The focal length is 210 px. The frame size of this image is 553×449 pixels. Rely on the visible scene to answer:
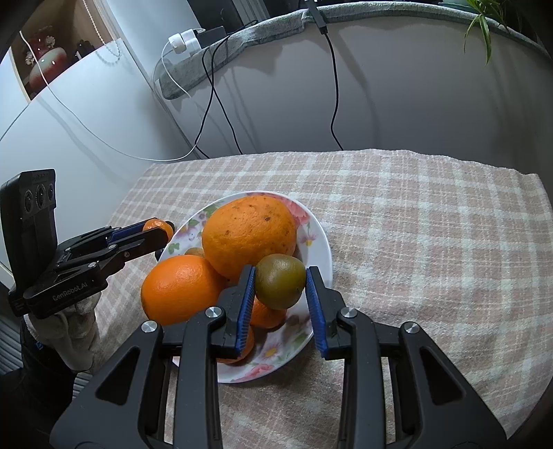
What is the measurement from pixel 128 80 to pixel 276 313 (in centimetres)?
64.4

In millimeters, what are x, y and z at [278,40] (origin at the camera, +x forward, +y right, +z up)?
(277, -1, 312)

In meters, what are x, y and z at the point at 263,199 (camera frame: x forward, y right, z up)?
(0.160, -0.011, 0.014)

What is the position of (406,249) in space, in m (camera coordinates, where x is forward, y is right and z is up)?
(0.157, 0.110, -0.027)

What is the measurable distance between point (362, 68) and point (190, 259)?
370mm

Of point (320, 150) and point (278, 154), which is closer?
point (278, 154)

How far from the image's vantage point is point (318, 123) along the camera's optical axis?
0.40m

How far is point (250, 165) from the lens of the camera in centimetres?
31.1

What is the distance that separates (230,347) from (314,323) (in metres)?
0.04

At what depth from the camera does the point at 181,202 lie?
31.6 centimetres

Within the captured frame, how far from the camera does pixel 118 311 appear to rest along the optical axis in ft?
0.72

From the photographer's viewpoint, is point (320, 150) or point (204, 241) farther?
point (320, 150)

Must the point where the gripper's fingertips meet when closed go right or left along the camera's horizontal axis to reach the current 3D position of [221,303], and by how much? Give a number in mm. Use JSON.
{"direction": "left", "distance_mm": 27}

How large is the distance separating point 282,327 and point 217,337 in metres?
0.08

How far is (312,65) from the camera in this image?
0.30 metres

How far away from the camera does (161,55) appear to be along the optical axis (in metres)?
0.42

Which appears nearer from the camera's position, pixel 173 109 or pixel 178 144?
pixel 173 109

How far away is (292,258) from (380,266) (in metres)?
0.09

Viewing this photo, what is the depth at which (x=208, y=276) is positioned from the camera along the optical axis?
14.7 cm

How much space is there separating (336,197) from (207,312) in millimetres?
178

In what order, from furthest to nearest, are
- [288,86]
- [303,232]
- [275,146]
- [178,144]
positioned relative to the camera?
[178,144] → [275,146] → [288,86] → [303,232]

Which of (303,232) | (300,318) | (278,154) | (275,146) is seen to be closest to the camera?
(300,318)

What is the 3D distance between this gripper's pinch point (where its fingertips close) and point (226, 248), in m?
0.04

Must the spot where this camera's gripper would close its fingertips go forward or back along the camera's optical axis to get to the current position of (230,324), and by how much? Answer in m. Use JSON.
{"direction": "back", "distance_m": 0.056}

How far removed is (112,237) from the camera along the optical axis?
15.4cm

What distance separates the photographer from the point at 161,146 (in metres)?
0.53

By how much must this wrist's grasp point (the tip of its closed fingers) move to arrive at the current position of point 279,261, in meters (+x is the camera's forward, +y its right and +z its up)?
(-0.013, 0.000, 0.012)
